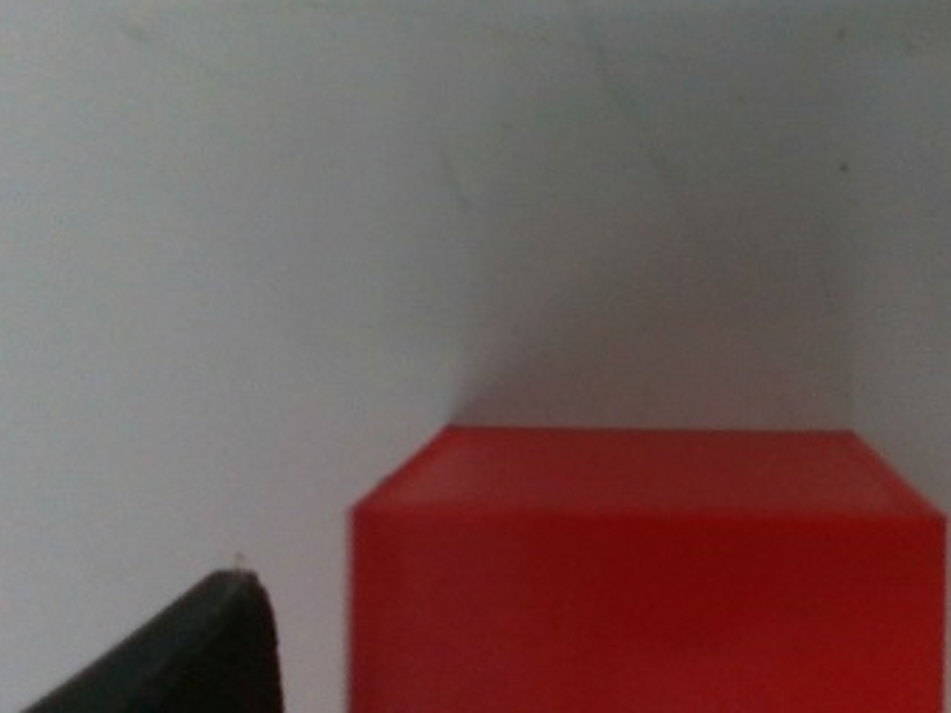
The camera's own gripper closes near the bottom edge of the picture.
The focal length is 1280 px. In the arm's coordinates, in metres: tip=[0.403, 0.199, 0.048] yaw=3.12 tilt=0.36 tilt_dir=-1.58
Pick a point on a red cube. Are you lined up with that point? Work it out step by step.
Red cube: at (646, 666)
Where the gripper would land: (655, 690)
Offset right in the image ~ -0.001 m
Offset up in the image ~ 0.006 m
Image right, in the arm's axes = (cos(yaw), sin(yaw)) = (cos(3.12), sin(3.12)) = (-1.000, 0.022)
Image up, in the arm's axes = (-sin(yaw), cos(yaw)) = (-0.022, -1.000)
Move = offset right * image right + offset up * image up = -0.001 * (-1.000, 0.022) + 0.006 * (-0.022, -1.000) = (0.001, -0.006) m
Goal = tip + move = (0.403, 0.199) + (0.001, -0.006) = (0.404, 0.193) m
Length of the move = sqrt(0.001**2 + (-0.006)**2) = 0.006 m
Lined up (within 0.02 m)? 0.006 < 0.02, so yes
